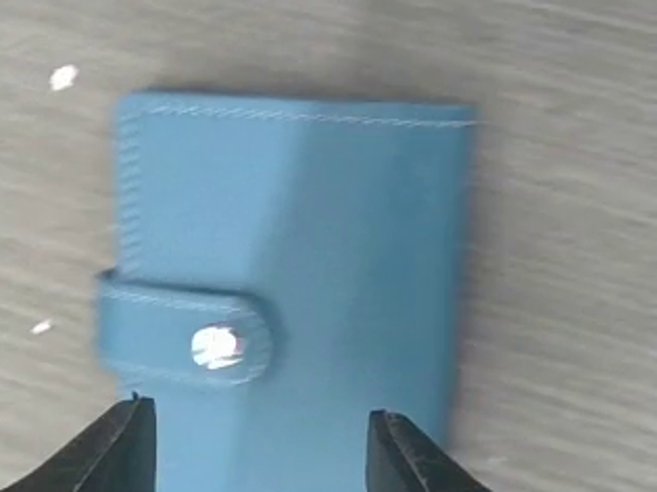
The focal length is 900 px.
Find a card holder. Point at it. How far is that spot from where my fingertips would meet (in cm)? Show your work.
Where the fingertips would meet: pixel (251, 427), depth ≈ 14.9 cm
Card holder: pixel (280, 290), depth ≈ 19.3 cm
Ahead = object depth - fingertip depth = 19.3 - 14.9 = 4.4 cm
Right of the fingertips ≈ 0.5 cm
Down from the fingertips ≈ -2.4 cm
Total distance = √(ahead² + right² + down²) = √(4.4² + 0.5² + (-2.4)²) = 5.0 cm
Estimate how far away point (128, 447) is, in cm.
12.4
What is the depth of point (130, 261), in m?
0.201
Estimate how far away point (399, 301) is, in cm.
18.9
